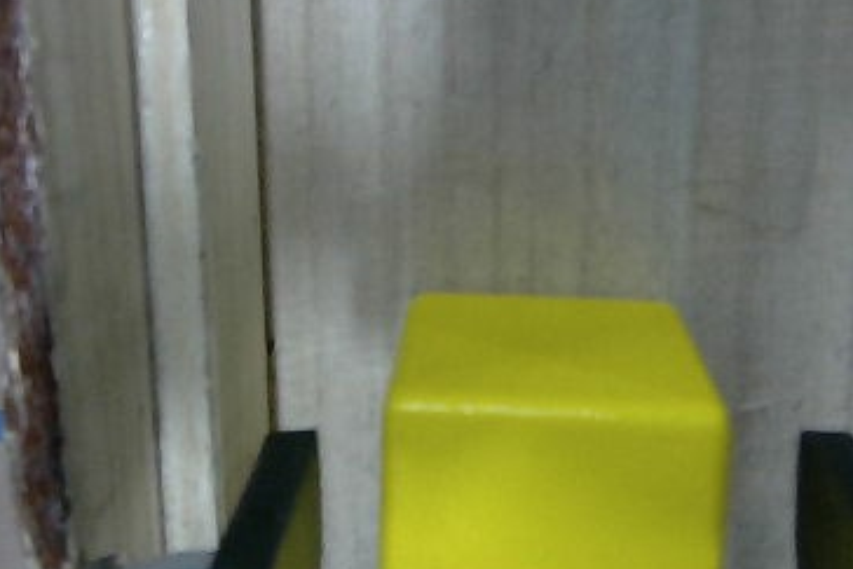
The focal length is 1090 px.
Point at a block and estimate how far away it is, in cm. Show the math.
Position in the image: (556, 436)
Endpoints: (382, 492), (721, 503)
Size in pixels = sqrt((721 - 382)^2 + (503 - 492)^2) = 339 px
Real size ≈ 4.7 cm
Distance = focal length * real size / size in pixels = 1090 * 4.7 / 339 = 15.1 cm
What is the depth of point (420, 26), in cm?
18.8
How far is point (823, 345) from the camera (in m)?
0.197
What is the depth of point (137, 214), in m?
0.151
